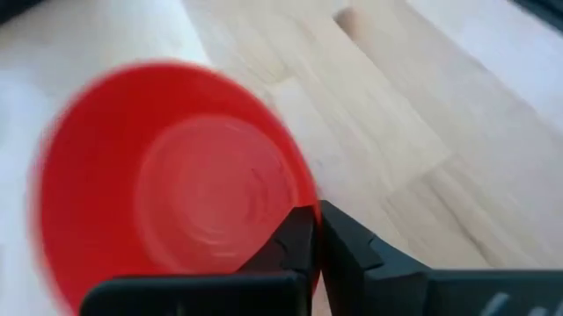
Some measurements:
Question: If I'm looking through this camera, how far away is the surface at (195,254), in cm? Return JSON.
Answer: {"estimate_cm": 14.1}

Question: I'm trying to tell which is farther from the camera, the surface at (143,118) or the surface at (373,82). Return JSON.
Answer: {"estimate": "surface at (373,82)"}

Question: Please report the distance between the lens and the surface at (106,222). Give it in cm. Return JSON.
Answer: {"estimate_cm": 13.6}

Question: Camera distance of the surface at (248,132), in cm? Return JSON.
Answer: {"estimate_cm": 13.5}

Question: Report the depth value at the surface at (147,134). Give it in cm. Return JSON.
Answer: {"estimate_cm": 14.2}

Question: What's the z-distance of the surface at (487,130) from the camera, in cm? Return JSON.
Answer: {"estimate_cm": 14.7}

